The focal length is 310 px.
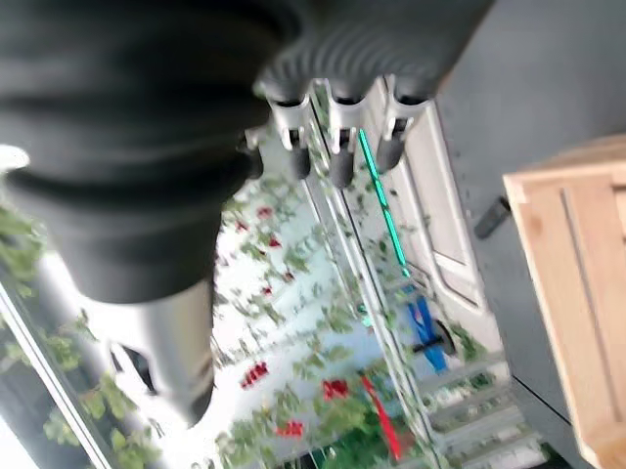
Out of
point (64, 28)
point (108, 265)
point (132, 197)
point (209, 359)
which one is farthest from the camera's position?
point (209, 359)

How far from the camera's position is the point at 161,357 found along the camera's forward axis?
0.399 feet

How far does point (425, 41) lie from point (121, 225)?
0.284 ft

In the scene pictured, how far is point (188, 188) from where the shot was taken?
0.07 m

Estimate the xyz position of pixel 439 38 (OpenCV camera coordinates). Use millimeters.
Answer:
(36, -53, 77)

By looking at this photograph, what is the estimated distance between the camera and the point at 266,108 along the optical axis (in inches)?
2.83

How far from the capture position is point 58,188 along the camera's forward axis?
0.06 metres

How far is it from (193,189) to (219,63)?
0.03 m

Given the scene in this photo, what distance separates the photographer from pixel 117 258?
0.09 metres

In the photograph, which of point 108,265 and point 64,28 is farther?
point 108,265

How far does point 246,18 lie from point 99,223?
0.168ft

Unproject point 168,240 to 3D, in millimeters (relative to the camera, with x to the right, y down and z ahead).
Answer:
(-38, -2, 90)

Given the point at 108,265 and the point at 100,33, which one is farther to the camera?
the point at 108,265

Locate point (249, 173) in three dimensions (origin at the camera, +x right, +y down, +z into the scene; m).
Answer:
(-0.015, -0.023, 0.094)

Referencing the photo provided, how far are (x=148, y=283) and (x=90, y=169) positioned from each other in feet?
0.15

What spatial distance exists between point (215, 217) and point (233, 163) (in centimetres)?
1.9

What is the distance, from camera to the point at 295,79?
0.09m

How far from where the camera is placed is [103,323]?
0.11 metres

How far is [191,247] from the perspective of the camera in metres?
0.10

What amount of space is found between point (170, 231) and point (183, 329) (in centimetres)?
4.7

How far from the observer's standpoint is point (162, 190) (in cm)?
6.5

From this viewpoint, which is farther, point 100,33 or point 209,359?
point 209,359

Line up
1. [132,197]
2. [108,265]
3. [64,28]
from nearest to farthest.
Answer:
[64,28] → [132,197] → [108,265]
